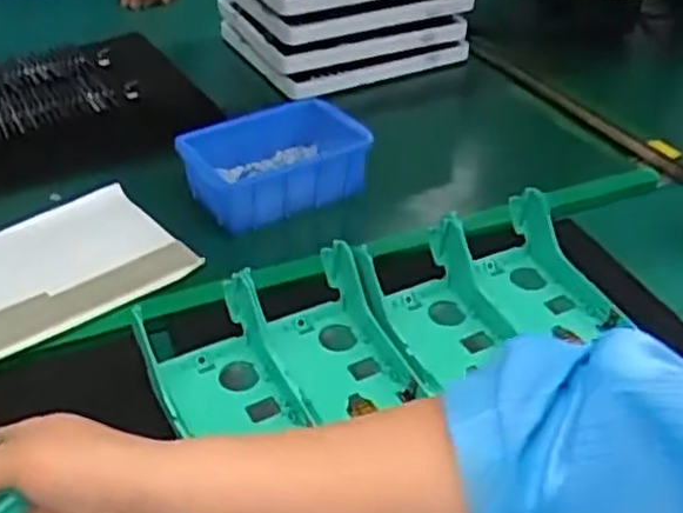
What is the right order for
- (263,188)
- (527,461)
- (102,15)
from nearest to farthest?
1. (527,461)
2. (263,188)
3. (102,15)

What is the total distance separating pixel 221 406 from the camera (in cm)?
49.0

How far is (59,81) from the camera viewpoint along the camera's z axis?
2.639 ft

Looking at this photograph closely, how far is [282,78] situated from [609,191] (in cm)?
34.8

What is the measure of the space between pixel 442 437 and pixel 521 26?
29.62 inches

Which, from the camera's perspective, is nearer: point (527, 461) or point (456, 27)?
point (527, 461)

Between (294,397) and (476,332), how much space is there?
139mm

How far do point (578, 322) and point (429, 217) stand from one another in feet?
0.621

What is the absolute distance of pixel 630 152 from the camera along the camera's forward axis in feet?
2.491

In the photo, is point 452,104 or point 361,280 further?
point 452,104

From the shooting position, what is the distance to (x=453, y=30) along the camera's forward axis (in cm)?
86.4

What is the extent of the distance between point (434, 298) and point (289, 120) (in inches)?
9.00

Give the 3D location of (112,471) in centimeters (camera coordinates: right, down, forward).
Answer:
(-10.5, 9.8, 34.9)

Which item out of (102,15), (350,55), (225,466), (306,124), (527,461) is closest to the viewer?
(527,461)

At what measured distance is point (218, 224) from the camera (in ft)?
2.119

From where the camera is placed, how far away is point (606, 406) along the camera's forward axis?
291mm

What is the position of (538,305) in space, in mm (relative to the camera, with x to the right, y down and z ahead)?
(143, 36, 577)

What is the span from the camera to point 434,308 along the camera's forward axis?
567 mm

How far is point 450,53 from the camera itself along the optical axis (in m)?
0.878

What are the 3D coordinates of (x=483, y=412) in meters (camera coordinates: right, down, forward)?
(0.059, 0.065, 0.331)

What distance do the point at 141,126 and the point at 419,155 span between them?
0.994 feet

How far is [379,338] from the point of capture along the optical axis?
20.85 inches
